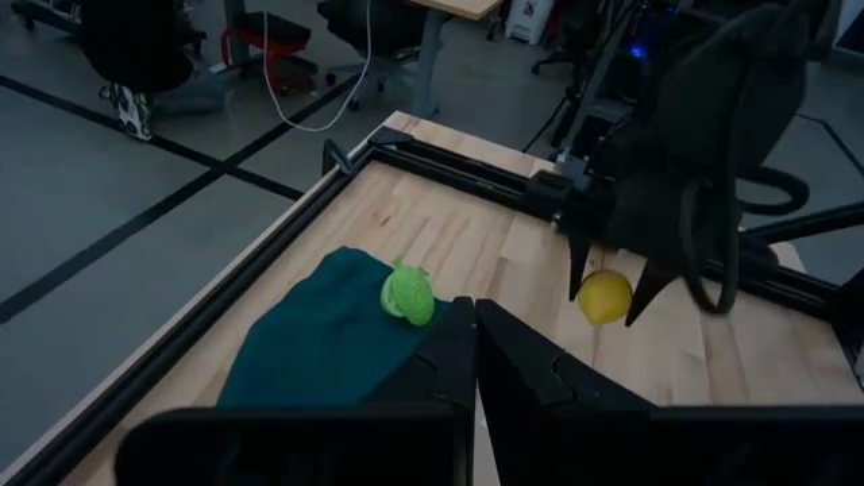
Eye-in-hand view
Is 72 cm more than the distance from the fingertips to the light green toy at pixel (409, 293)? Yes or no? yes
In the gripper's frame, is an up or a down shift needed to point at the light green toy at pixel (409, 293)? down
